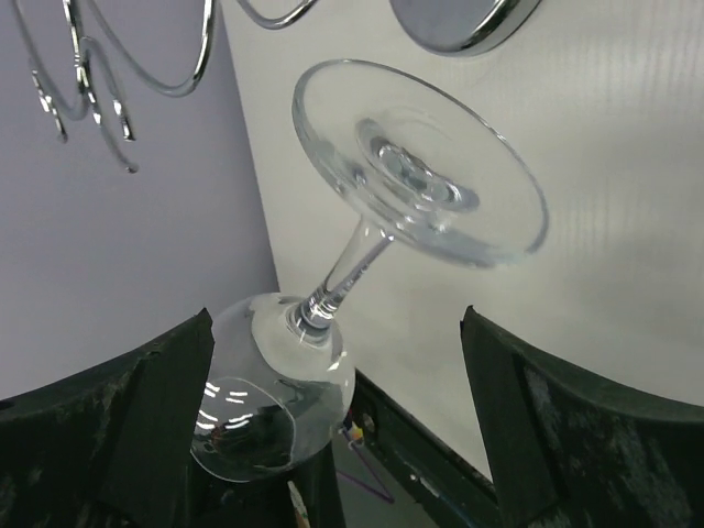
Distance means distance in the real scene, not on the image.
- What is the direct line distance between pixel (677,96) and pixel (193,152)?
- 0.727 meters
- Report the depth value at pixel (193,152).
- 0.765 meters
- I'd like the distance from the camera to pixel (180,112).
- 0.738 meters
- Any idea how far pixel (554,94) is from pixel (164,275)?
- 0.732 meters
